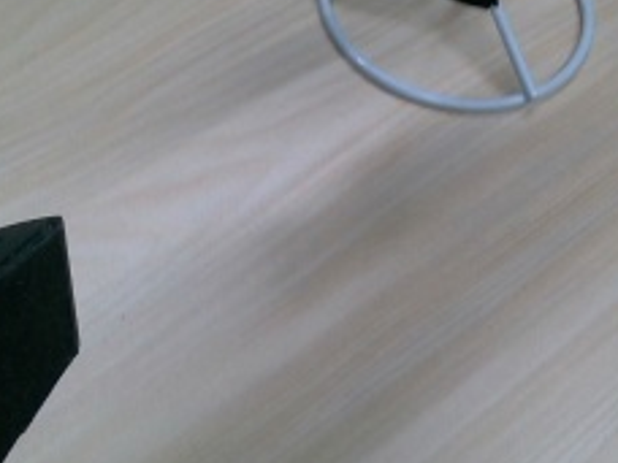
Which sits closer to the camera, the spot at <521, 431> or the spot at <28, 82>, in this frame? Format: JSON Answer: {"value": "spot at <521, 431>"}
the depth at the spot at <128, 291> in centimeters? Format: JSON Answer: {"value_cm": 22.5}
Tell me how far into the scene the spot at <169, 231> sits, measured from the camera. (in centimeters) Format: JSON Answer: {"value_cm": 23.6}
